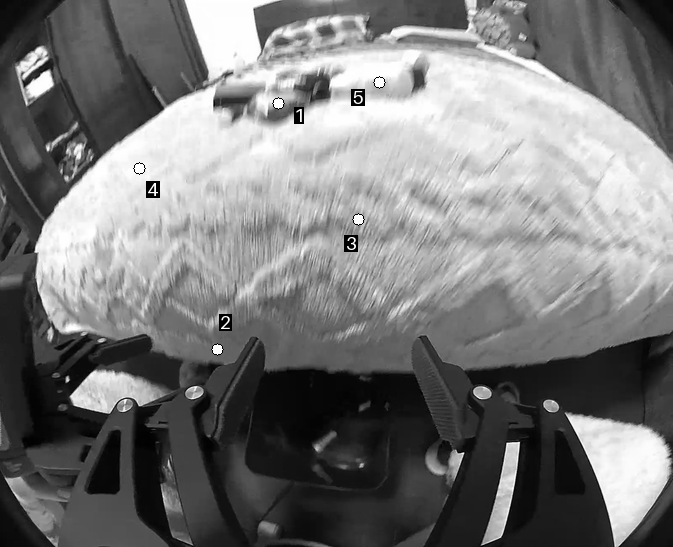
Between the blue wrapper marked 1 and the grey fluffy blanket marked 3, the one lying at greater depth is the blue wrapper.
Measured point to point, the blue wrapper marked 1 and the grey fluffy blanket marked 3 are 15.2 cm apart.
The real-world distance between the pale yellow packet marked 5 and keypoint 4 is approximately 30.8 cm.
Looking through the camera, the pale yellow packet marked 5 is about 18.0 cm away.
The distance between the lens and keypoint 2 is 22.7 cm.
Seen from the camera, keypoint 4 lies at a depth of 24.9 cm.
